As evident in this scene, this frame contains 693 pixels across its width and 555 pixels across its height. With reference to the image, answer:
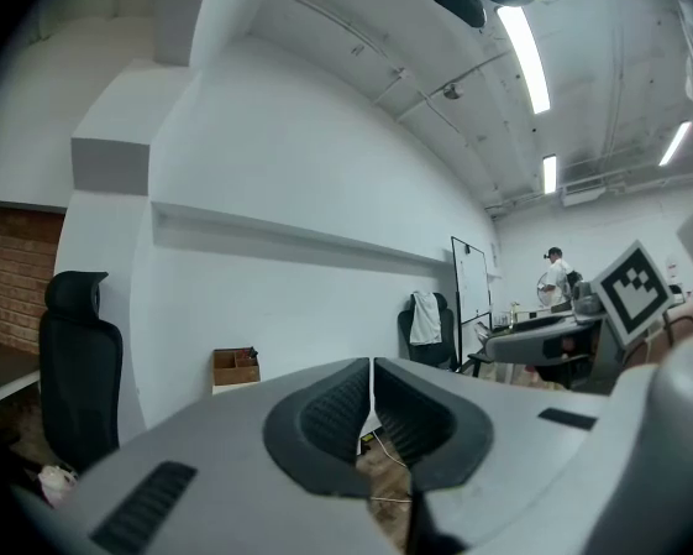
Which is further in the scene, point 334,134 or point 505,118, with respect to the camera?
point 505,118

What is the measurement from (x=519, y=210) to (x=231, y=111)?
5.55m

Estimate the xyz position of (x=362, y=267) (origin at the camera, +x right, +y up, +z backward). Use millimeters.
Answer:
(116, 71, -1344)

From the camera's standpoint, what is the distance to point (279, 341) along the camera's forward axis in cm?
96.5

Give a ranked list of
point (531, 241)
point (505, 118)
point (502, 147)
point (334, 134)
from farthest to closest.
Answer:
point (531, 241) > point (502, 147) > point (505, 118) > point (334, 134)

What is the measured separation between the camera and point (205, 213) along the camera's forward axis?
702 mm

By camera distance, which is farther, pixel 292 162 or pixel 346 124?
pixel 346 124

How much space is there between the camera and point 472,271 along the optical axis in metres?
1.96

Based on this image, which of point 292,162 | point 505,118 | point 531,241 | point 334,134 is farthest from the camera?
point 531,241

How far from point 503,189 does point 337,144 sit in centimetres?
374.3

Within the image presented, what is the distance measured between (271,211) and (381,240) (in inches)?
28.98

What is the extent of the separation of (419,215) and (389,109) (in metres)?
1.29

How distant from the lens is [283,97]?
893 mm

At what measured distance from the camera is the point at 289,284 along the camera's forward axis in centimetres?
102.7

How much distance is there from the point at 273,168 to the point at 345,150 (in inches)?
23.13

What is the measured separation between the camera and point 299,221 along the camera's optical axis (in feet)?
3.03

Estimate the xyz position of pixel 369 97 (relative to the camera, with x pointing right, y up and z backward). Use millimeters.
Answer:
(194, 1854, -1416)

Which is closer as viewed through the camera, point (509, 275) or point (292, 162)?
point (292, 162)

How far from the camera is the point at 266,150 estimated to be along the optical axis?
83.4 cm

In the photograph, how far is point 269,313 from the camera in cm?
95.2

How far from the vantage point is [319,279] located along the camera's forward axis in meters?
1.14

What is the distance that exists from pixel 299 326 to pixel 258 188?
75.4 centimetres

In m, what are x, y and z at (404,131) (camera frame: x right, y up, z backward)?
(0.642, 1.696, -1.728)
